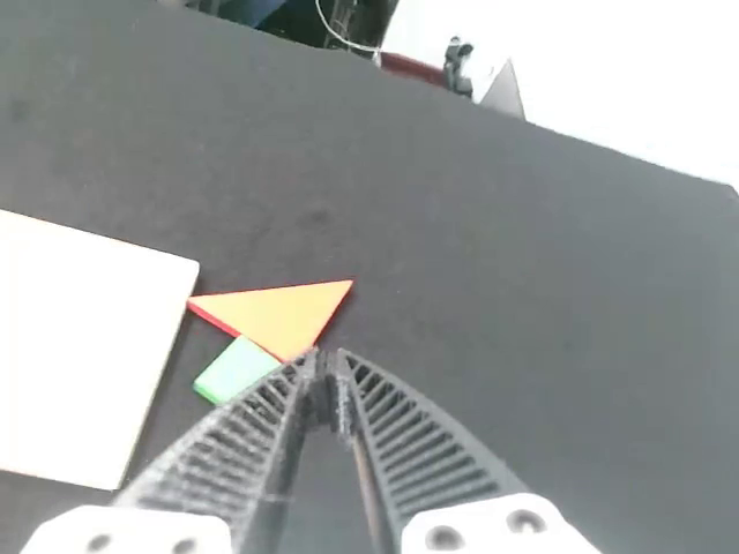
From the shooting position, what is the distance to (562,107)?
1074mm

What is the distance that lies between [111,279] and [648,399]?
34.4 cm

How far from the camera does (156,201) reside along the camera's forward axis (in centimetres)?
31.4

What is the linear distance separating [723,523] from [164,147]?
1.385 feet

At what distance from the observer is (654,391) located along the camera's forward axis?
0.36m

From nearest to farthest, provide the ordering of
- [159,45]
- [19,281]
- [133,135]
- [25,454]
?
[25,454]
[19,281]
[133,135]
[159,45]

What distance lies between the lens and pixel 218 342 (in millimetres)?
281

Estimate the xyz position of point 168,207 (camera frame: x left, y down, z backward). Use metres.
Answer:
(0.116, -0.037, -0.313)

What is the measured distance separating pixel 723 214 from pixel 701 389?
22.6cm

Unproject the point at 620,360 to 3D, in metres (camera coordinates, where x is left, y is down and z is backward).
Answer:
(-0.179, 0.064, -0.366)

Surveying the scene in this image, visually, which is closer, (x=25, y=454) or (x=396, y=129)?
(x=25, y=454)

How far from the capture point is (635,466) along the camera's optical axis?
322mm

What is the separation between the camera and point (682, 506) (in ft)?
1.04

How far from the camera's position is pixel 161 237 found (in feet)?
0.99

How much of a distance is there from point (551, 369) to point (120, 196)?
0.942ft

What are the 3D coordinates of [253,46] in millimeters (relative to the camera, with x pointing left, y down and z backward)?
(89, -180, -427)

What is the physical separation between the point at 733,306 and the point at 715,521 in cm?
19.4

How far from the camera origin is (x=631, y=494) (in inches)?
12.23

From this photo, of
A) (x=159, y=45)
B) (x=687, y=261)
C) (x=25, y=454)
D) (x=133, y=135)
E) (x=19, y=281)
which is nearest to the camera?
(x=25, y=454)

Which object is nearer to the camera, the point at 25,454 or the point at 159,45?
the point at 25,454

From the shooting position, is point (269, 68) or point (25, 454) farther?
point (269, 68)

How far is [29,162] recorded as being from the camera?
304 mm

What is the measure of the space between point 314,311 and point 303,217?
7.0cm
